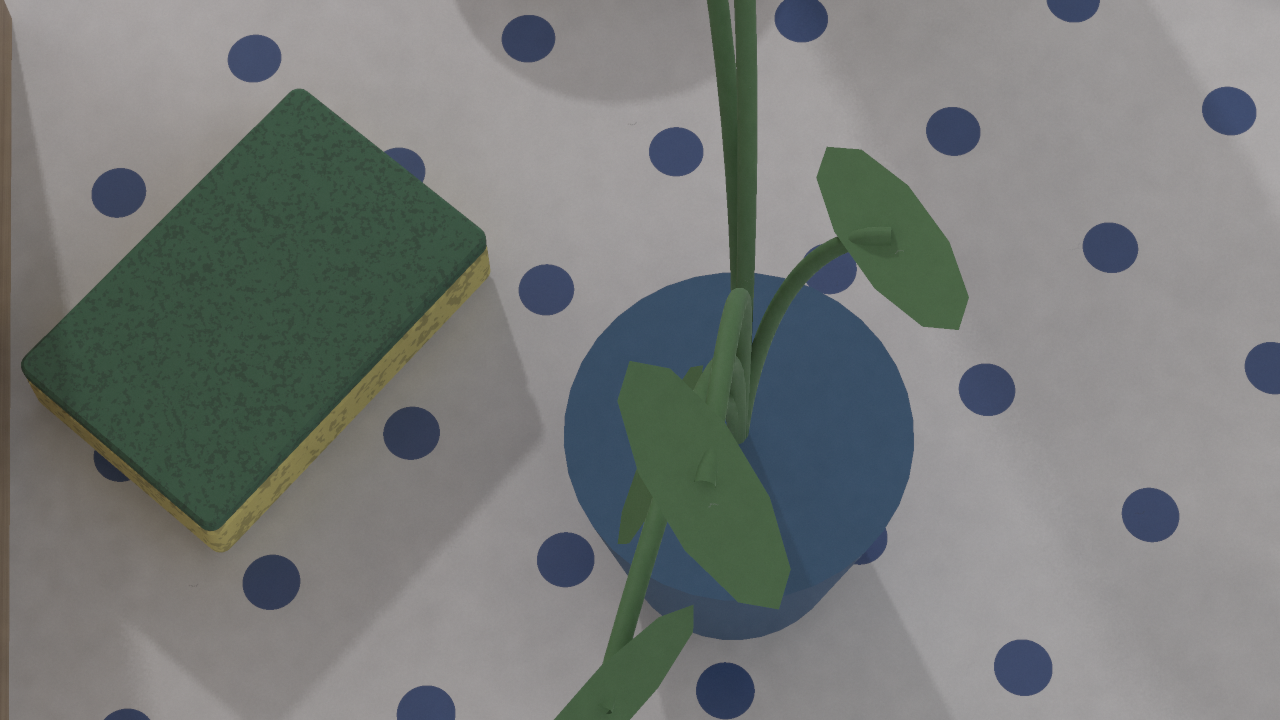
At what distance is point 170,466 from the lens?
0.761 m

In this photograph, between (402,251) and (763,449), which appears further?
(402,251)

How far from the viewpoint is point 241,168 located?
0.793m

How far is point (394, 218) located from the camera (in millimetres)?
787

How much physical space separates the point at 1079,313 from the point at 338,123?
0.686 ft

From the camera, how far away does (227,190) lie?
79.0 cm

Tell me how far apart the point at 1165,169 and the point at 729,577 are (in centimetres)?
34.8

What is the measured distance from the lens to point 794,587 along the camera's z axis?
694 mm

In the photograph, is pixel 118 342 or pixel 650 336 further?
pixel 118 342

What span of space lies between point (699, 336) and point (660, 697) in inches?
4.11

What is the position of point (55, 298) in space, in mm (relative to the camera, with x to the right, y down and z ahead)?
(-161, -17, 806)

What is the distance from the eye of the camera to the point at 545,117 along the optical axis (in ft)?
2.708

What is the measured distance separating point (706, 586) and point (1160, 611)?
0.471 ft

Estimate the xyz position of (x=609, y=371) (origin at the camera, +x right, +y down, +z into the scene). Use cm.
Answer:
(-0.7, 0.3, 71.4)

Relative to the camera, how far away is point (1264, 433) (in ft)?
2.586

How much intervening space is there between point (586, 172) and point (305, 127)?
80 millimetres

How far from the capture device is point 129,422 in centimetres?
76.6

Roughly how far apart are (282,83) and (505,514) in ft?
0.475

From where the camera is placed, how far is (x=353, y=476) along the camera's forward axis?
30.94 inches

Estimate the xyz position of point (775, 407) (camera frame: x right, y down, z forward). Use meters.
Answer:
(0.033, 0.012, 0.711)
